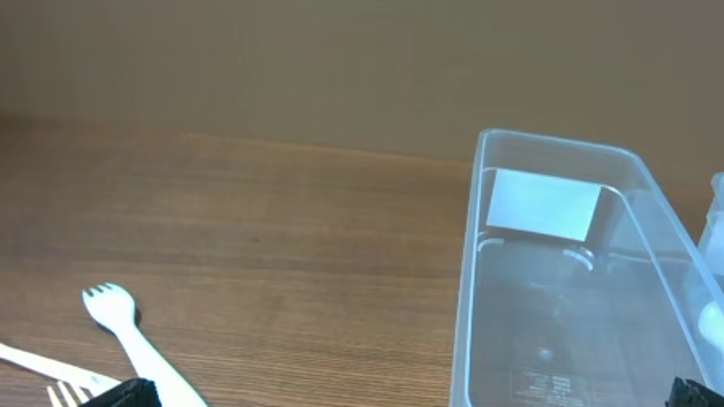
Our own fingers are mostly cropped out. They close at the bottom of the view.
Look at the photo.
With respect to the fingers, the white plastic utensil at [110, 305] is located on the left.
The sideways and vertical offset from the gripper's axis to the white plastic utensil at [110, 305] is 202 mm to the left and 132 mm down.
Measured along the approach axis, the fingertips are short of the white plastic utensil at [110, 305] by 214 mm.
